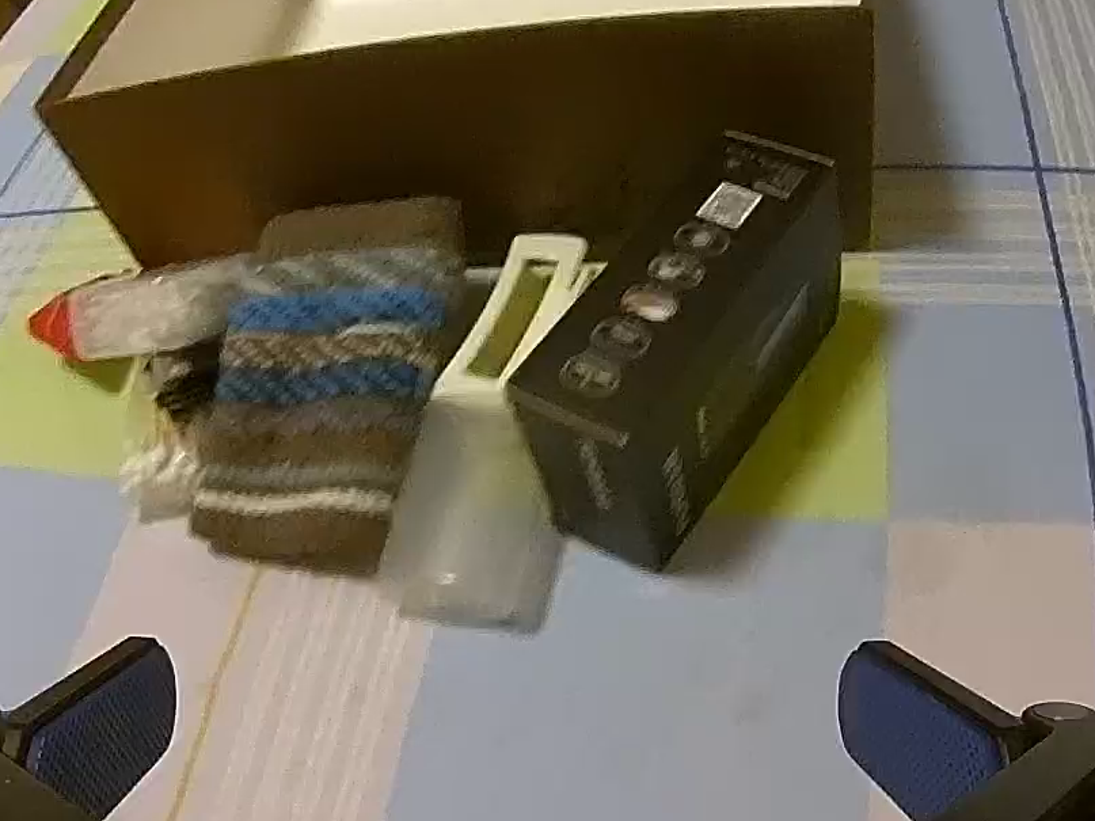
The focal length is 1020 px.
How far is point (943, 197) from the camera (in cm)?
39.3
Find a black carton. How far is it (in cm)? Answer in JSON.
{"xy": [649, 388], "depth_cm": 27.6}
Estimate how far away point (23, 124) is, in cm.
61.9
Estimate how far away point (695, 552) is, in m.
0.330
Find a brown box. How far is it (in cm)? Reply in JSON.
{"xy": [341, 8], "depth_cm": 58.4}
